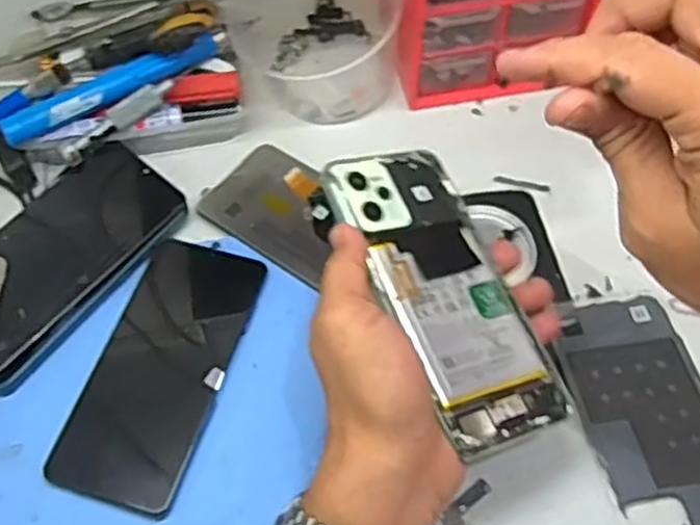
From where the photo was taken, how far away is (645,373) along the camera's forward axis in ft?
1.465

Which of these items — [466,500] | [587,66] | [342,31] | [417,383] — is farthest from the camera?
[342,31]

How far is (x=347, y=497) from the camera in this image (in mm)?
315

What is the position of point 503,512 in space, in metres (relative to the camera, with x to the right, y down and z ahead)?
(0.078, 0.128, 0.405)

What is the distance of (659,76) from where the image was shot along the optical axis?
0.254 metres

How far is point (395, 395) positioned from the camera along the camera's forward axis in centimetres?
32.0

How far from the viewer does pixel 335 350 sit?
12.95 inches

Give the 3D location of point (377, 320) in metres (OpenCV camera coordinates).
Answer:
(0.011, 0.024, 0.331)

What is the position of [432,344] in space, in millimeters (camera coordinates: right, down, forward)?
(39, 39, 373)

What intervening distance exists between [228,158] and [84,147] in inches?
3.71

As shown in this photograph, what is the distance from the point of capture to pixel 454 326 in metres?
0.384

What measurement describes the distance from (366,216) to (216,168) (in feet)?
0.533

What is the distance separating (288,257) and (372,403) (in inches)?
7.03

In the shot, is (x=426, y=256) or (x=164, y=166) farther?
(x=164, y=166)

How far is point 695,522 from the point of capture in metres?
0.401

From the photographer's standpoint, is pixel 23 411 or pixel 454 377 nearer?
pixel 454 377

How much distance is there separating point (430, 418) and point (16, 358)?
0.252 meters

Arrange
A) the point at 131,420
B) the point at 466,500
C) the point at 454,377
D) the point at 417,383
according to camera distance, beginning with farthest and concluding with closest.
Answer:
the point at 131,420, the point at 466,500, the point at 454,377, the point at 417,383

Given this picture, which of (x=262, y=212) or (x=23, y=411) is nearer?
(x=23, y=411)

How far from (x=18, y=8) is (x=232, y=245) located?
234 millimetres

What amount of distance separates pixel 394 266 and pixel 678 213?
15.0 centimetres

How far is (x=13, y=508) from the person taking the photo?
0.398m

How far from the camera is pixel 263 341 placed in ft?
1.462
